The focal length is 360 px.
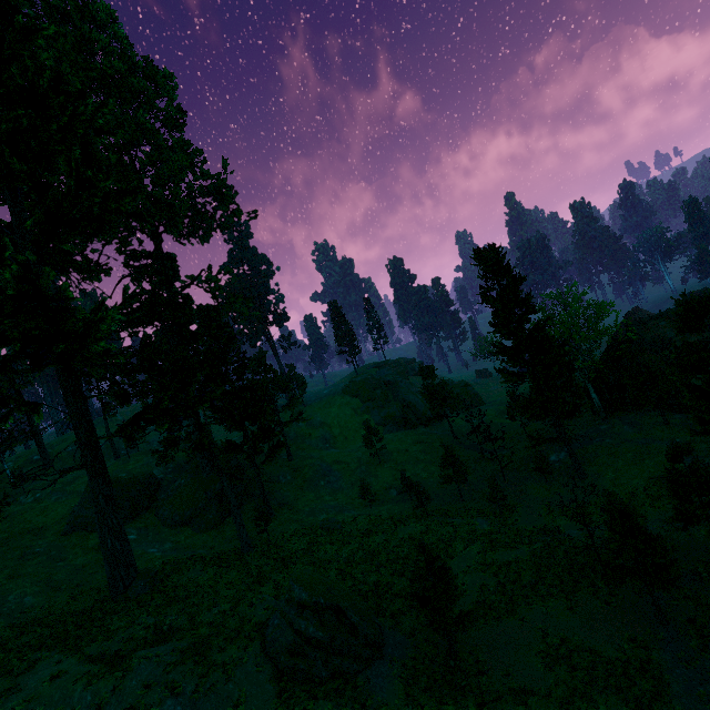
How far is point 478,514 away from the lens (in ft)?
111

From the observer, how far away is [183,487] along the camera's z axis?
41.2 m

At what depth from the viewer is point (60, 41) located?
122 ft

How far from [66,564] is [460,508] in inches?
1446

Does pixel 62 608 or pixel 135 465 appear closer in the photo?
pixel 62 608

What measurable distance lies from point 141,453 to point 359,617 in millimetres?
47403

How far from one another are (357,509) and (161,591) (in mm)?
19874

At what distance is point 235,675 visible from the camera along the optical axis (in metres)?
16.7

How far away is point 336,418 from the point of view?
6175 cm

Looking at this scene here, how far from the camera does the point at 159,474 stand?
46.8 metres

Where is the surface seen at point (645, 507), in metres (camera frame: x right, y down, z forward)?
(22.72, 11.94, 27.80)

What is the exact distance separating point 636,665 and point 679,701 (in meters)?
1.82

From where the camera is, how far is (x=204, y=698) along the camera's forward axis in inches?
620

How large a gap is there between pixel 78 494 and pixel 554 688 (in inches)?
2020

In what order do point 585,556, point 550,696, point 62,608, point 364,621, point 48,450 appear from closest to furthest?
point 550,696, point 364,621, point 585,556, point 62,608, point 48,450

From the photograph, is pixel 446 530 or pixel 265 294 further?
pixel 265 294

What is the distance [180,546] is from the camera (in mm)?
35031

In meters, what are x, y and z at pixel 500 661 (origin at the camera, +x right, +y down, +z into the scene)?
(7.40, 15.57, 18.02)

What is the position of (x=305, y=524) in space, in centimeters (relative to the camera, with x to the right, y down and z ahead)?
(-513, 1759, 3691)

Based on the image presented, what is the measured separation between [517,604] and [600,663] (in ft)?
17.5

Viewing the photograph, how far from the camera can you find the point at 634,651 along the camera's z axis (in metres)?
16.3

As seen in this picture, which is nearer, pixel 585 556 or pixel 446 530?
pixel 585 556

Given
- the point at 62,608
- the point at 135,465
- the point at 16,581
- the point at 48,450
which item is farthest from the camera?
the point at 48,450
